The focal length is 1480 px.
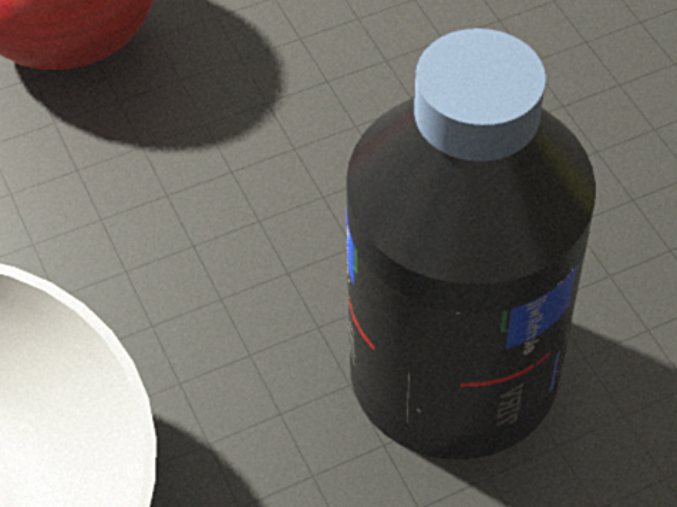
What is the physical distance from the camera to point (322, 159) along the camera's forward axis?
49.5 cm

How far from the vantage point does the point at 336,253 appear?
0.473 m

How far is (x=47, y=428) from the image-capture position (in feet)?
1.401

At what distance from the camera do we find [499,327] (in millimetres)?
373

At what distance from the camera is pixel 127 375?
0.403 m

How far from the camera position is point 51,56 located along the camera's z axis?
49.1cm

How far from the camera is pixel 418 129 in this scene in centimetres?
35.3

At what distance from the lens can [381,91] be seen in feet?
1.681
